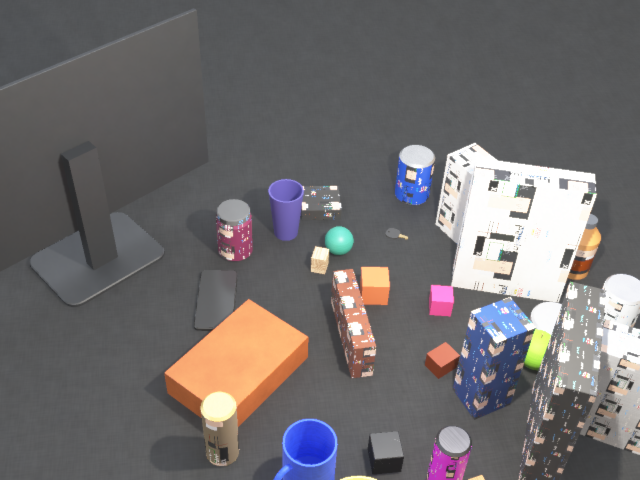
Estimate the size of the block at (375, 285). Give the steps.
Physical span: about 6.9 cm
Edge pixels: (375, 267), (375, 304)
Apparent span = 304 - 267 = 37 px
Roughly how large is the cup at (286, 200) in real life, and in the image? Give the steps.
Physical span: about 12.3 cm
Edge pixels: (286, 179), (286, 240)
Apparent span = 240 - 179 = 61 px
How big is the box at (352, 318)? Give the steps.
Physical span: about 19.6 cm
Edge pixels: (339, 270), (367, 375)
Apparent span = sqrt((367 - 339)^2 + (375 - 270)^2) = 109 px
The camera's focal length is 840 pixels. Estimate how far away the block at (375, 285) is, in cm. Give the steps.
Distance = focal length * physical span / apparent span = 840 * 6.9 / 37 = 156.6 cm
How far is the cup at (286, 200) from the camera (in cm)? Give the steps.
Distance = focal length * physical span / apparent span = 840 * 12.3 / 61 = 169.4 cm
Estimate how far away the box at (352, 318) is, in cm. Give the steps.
Distance = focal length * physical span / apparent span = 840 * 19.6 / 109 = 151.0 cm
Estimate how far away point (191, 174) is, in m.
1.829
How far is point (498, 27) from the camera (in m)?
2.317
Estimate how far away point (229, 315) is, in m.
1.537
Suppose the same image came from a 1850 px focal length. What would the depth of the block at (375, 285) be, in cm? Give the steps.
Distance = focal length * physical span / apparent span = 1850 * 6.9 / 37 = 345.0 cm
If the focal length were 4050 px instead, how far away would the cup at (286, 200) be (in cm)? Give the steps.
Distance = focal length * physical span / apparent span = 4050 * 12.3 / 61 = 816.6 cm
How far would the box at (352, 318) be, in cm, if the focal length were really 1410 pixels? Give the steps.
Distance = focal length * physical span / apparent span = 1410 * 19.6 / 109 = 253.5 cm
